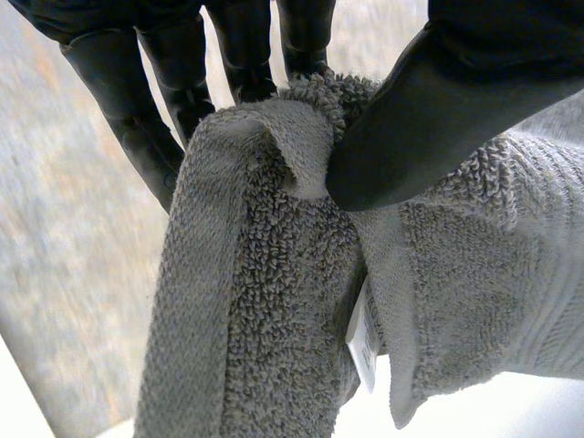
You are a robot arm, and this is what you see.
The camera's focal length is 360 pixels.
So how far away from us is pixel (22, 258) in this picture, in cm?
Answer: Depth: 56.9 centimeters.
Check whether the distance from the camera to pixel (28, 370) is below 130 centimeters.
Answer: yes
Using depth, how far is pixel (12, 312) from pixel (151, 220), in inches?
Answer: Estimated: 10.2 inches.
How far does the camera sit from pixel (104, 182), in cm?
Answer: Close to 59.4 centimeters.
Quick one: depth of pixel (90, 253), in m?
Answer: Roughly 0.592 meters from the viewpoint.
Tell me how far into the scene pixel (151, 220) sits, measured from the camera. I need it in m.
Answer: Roughly 0.612 meters.
